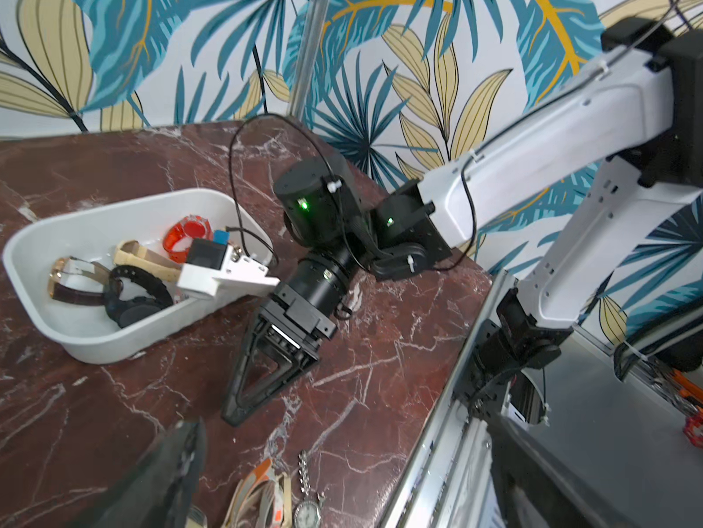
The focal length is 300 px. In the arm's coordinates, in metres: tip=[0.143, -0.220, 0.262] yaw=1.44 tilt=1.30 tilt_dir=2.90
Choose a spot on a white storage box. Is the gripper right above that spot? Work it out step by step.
White storage box: pixel (107, 338)
Going straight down, the gripper lands: below the image
Error right in the image ≈ -0.149 m
Error up in the image ≈ 0.114 m
Image right, in the arm's axes = (cos(yaw), sin(yaw)) = (cos(1.44), sin(1.44)) = (0.130, 0.991)
Image up, in the arm's axes = (-sin(yaw), cos(yaw)) = (-0.991, 0.130)
Move = error right · image right + error up · image up = -0.149 · (0.130, 0.991) + 0.114 · (-0.991, 0.130) = (-0.132, -0.133) m
Target = tip + move = (0.143, -0.220) + (-0.132, -0.133) = (0.011, -0.353) m
Distance to move = √((-0.132)² + (-0.133)²) = 0.187 m
Lined up (within 0.02 m)? 0.187 ≥ 0.02, so no
